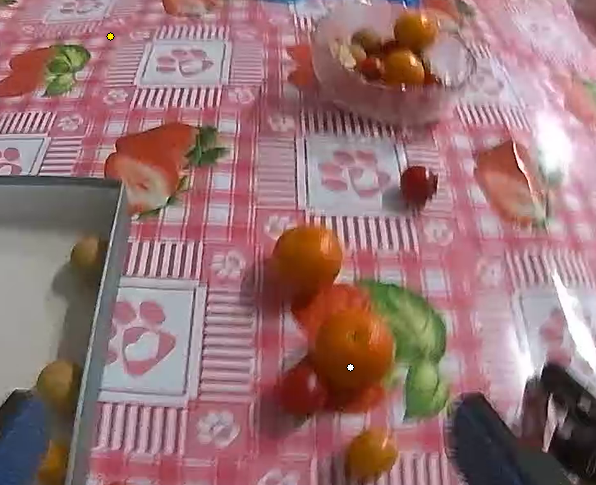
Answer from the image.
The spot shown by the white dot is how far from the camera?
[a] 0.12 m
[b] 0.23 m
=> [b] 0.23 m
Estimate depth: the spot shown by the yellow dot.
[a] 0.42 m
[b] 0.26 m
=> [a] 0.42 m
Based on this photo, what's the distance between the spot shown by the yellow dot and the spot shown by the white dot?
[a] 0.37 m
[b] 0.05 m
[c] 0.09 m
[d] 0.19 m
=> [a] 0.37 m
